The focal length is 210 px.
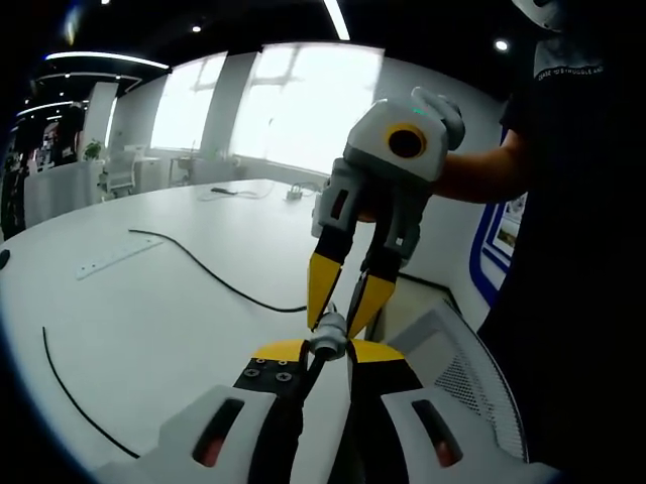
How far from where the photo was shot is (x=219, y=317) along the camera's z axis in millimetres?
325

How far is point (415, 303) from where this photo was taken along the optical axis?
6.791ft

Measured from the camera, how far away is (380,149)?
14.1 centimetres

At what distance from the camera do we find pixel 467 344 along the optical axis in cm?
18.7

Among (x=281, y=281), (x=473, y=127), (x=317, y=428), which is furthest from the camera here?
(x=473, y=127)

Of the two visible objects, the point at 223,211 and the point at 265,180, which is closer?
the point at 223,211

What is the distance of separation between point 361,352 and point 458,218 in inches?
98.86

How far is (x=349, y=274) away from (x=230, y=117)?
3143 millimetres

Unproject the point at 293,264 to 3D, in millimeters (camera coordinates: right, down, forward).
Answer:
(-91, 54, 579)

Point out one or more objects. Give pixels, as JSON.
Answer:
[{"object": "cable", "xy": [306, 381]}]

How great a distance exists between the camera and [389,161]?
0.482 ft

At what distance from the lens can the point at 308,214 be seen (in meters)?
1.146

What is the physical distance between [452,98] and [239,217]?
2580 mm

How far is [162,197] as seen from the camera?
2.736ft

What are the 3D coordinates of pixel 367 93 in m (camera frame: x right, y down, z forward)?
(0.493, -1.813, 2.053)

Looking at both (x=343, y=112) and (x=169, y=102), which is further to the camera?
(x=169, y=102)

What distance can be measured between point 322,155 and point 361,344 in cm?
261.0

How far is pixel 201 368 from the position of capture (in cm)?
22.1
